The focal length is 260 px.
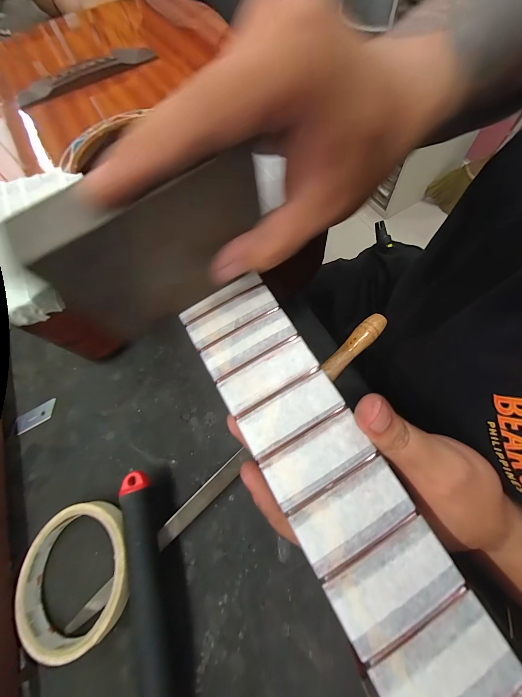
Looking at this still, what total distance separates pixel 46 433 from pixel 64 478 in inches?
1.96

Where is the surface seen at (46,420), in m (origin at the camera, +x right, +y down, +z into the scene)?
(-0.211, 0.071, 0.253)

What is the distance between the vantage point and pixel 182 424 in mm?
240

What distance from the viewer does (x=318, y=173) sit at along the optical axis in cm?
10.8

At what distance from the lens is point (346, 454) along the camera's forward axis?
4.56 inches

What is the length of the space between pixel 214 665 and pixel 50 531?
6.12 inches

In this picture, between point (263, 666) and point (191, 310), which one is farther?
point (263, 666)

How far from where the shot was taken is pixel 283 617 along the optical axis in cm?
17.9

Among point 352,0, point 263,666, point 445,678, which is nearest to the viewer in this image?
point 445,678

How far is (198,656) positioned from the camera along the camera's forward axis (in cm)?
17.6

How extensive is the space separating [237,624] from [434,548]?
164mm

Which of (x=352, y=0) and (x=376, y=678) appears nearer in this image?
(x=376, y=678)

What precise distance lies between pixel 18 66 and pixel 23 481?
1.694 ft

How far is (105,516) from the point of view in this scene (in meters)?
0.198

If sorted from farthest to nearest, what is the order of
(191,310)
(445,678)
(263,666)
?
1. (263,666)
2. (191,310)
3. (445,678)

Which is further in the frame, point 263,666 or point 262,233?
point 263,666

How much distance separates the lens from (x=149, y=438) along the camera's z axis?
23.8 centimetres

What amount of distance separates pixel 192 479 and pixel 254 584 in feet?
0.285

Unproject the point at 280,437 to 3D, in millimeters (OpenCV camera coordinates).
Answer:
(9, 42, 121)

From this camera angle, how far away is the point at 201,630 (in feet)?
0.598

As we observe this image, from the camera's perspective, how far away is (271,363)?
0.135 m

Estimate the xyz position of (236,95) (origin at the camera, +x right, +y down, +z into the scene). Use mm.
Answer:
(-7, -77, 78)

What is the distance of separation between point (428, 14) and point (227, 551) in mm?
354
